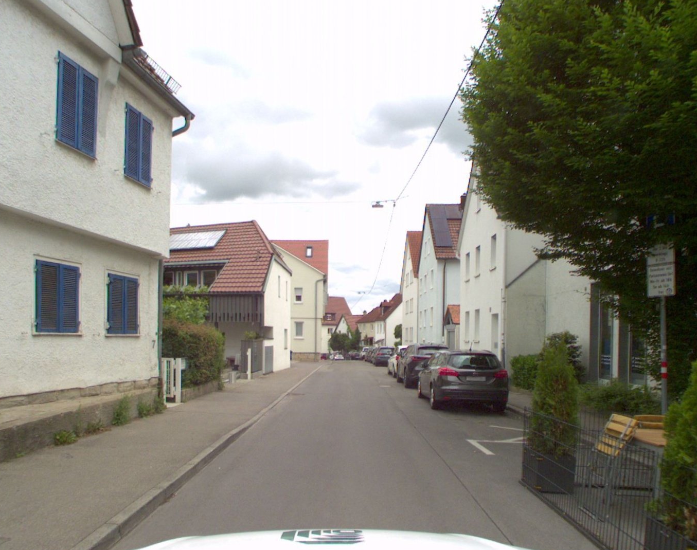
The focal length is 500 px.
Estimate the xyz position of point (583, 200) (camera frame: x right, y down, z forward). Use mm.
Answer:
(3219, -979, 7390)

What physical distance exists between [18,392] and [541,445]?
674 cm

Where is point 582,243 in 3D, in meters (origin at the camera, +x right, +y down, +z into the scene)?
(4.42, -0.55, 10.06)

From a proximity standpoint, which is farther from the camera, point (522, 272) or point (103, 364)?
point (522, 272)

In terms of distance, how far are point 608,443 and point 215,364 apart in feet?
37.6

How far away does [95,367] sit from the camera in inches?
320

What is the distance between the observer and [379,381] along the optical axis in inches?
810

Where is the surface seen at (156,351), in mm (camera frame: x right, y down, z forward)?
(-4009, 1562, 9949)

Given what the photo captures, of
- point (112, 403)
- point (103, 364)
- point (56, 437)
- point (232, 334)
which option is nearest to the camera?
point (56, 437)

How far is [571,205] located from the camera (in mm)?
7796

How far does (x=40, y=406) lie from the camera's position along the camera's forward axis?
6823 millimetres

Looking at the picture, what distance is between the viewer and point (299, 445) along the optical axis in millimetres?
7265

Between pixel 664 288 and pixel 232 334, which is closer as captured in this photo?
pixel 664 288

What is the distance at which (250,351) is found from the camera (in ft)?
66.8

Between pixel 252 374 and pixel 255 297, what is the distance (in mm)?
3922

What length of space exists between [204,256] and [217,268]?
3.60ft

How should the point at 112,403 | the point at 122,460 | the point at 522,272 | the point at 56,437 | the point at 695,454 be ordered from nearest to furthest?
1. the point at 695,454
2. the point at 122,460
3. the point at 56,437
4. the point at 112,403
5. the point at 522,272

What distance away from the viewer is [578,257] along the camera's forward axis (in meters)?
9.31

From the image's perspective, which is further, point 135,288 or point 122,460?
point 135,288

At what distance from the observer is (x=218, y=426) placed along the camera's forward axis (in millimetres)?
8136

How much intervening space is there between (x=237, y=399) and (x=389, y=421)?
15.6 feet

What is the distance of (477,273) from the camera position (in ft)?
66.9

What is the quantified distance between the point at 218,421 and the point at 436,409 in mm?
5419
